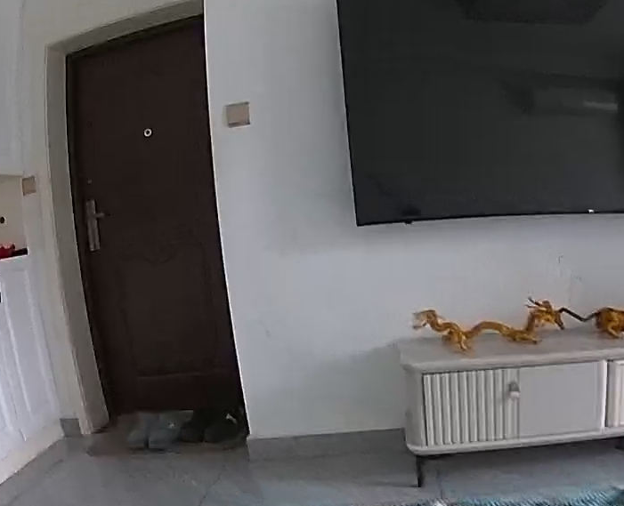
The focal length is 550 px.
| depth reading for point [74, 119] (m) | 2.64 |
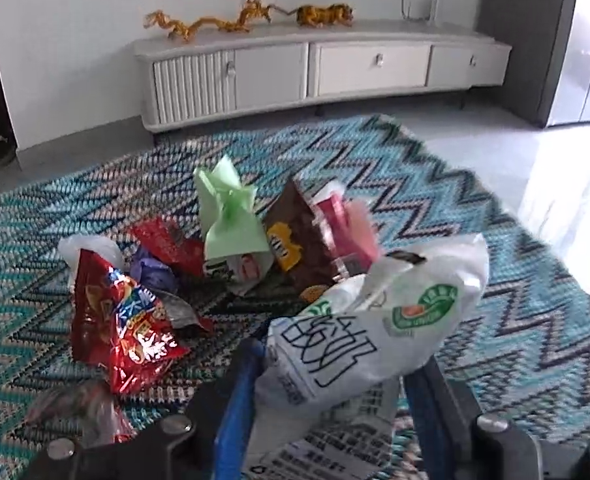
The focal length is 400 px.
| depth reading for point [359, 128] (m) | 0.49 |
